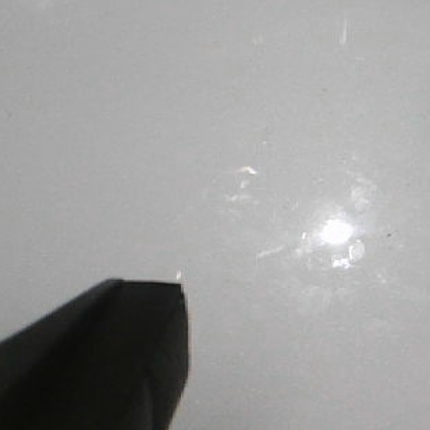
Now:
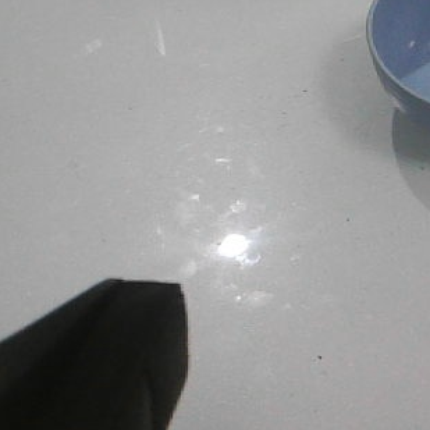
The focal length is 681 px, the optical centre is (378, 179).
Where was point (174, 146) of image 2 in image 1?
[359, 133]
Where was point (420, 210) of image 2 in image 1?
out of view
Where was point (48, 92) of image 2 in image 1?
[252, 59]
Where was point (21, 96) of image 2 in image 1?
[228, 59]
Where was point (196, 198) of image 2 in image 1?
[373, 186]
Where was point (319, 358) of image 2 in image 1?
out of view
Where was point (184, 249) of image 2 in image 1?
[355, 232]
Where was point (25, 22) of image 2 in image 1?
out of view
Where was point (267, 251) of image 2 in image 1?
out of view
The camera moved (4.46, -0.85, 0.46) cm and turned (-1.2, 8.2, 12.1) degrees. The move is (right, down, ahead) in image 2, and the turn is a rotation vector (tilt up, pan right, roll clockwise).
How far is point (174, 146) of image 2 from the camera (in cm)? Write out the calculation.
In image 1: (359, 133)
Lens distortion: small
Without the rotation = (359, 133) rotated by (1.2, -8.2, -12.1) degrees = (250, 133)
Disparity in x = 250 − 174 = 76 px
Pixels from centre = 250 − 378 = -128 px
Depth = (focal length × move right − pixels from centre × move ahead) / disparity = (681 × 4.46 − (-128) × 0.46) / 76 = (3037.26 − (-58.88)) / 76 = 3096.14 / 76 = 40.7 cm
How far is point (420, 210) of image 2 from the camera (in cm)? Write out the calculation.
In image 1: out of view, so can't triangulate
Depth ≈ 38.5 cm
